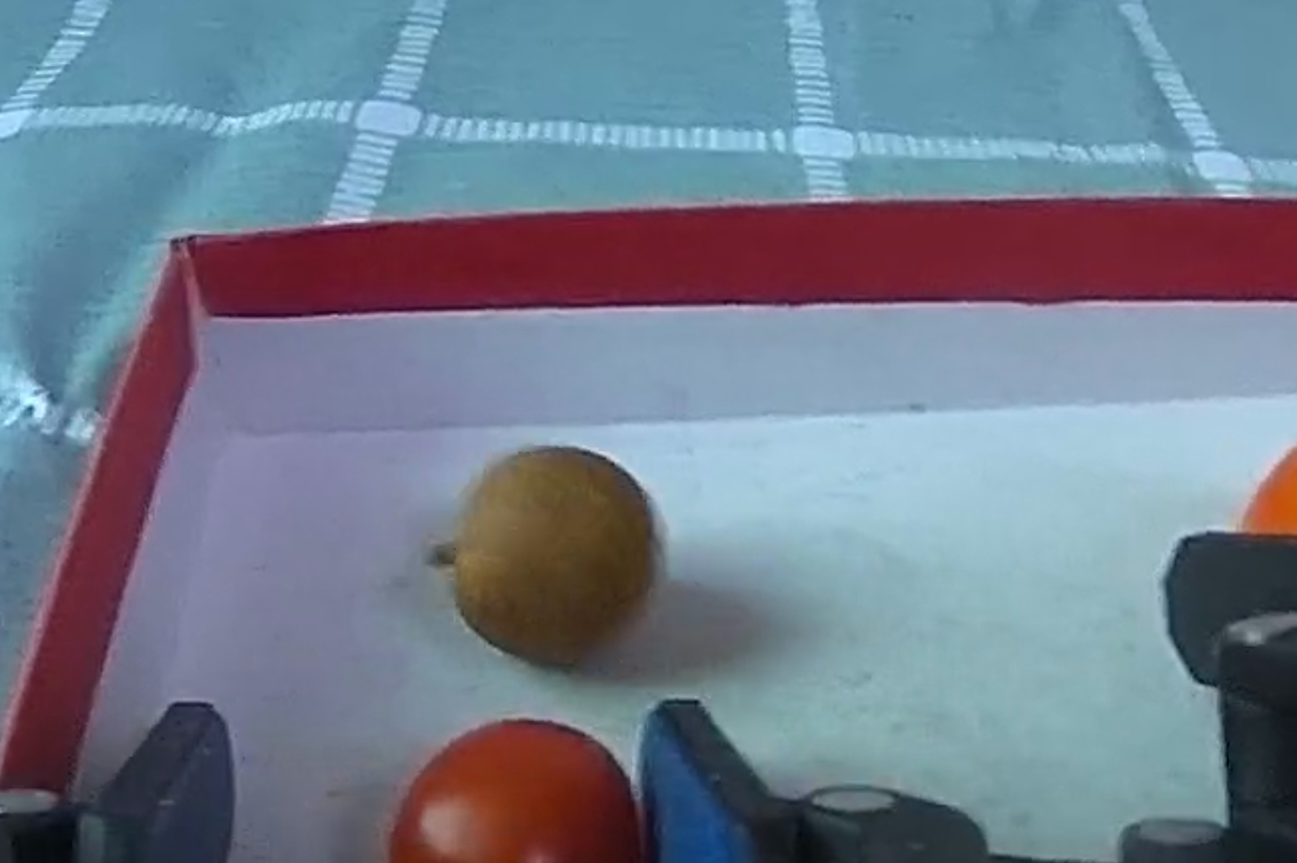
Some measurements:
If this image loads line by line from the bottom up, which of the red tomato at <519, 849> or the brown fruit at <557, 550> appears on screen first?
=> the red tomato
Cutting away the image from the bottom up, is the brown fruit at <557, 550> gone before the red tomato at <519, 849>?
=> no
